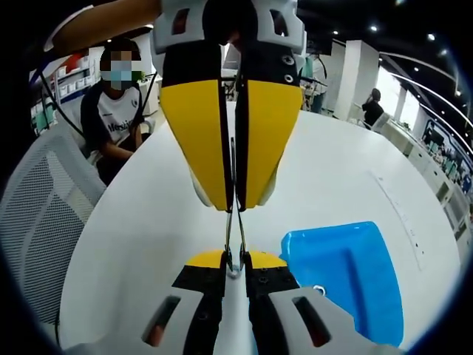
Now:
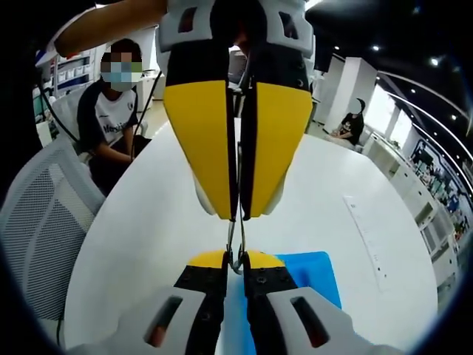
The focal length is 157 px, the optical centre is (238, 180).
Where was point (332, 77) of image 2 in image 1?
[335, 62]
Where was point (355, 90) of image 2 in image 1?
[359, 74]
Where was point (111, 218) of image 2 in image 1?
[111, 207]
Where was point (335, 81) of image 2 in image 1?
[338, 66]
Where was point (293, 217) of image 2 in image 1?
[323, 192]
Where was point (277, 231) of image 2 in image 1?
[309, 208]
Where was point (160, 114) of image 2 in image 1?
hidden
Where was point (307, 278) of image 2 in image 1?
[350, 261]
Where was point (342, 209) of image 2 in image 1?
[371, 183]
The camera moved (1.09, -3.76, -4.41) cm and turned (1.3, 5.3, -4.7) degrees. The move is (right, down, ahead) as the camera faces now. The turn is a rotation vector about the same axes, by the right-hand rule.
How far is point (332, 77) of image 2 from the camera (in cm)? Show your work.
Match in image 1: (335, 62)
Lens distortion: too large to triangulate
Depth ≈ 301.4 cm
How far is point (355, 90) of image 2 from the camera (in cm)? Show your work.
Match in image 1: (359, 74)
Lens distortion: too large to triangulate
Depth ≈ 256.3 cm
